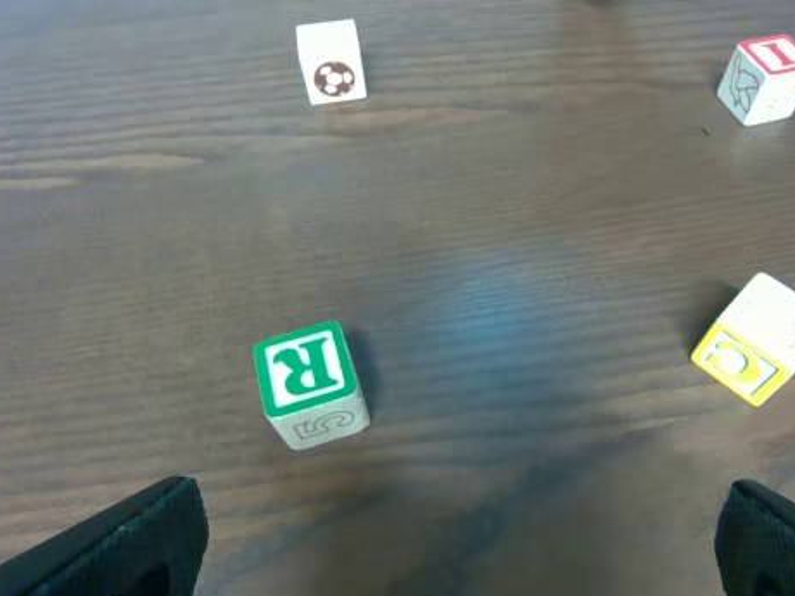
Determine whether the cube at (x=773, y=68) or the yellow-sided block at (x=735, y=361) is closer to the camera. the yellow-sided block
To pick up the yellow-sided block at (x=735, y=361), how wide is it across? 2.9 cm
